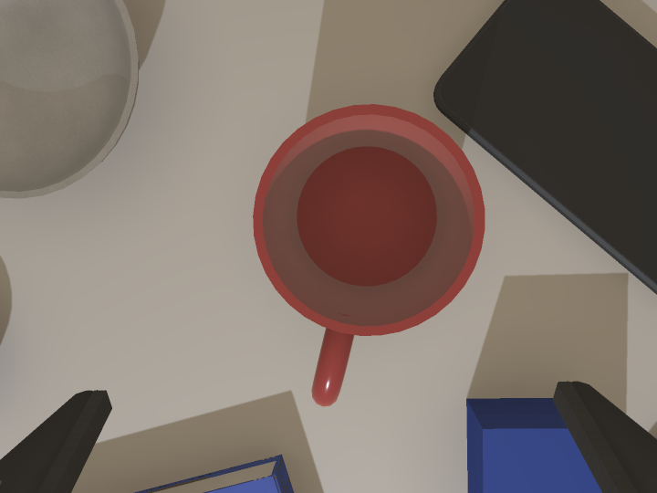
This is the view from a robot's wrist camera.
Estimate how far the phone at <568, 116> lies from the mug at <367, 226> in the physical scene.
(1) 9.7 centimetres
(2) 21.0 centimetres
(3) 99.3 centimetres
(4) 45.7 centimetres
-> (1)
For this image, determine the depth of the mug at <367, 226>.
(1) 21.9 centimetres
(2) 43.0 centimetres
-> (1)
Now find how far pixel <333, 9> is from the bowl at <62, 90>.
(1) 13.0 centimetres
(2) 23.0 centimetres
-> (1)
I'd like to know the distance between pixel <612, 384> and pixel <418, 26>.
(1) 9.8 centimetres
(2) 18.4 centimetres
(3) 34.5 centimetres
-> (2)
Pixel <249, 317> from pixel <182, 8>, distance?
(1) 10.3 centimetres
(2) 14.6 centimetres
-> (2)
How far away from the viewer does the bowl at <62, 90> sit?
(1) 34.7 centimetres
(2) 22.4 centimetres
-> (2)
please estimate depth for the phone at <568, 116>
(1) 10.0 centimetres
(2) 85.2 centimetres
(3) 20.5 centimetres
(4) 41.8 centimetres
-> (3)
